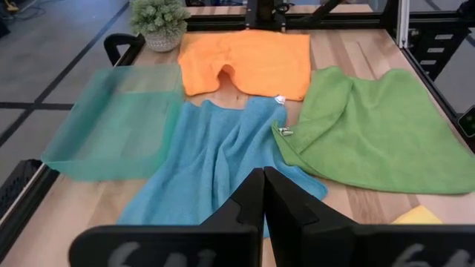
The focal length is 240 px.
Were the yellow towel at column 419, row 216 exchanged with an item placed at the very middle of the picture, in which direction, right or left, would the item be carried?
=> Right.
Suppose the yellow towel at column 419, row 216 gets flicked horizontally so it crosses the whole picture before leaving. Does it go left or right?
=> Left.
